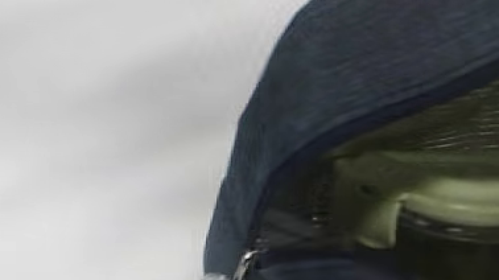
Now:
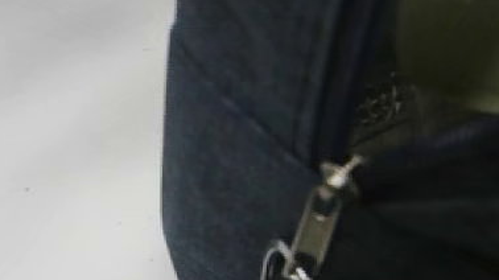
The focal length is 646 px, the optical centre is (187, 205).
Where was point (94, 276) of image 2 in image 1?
[144, 265]
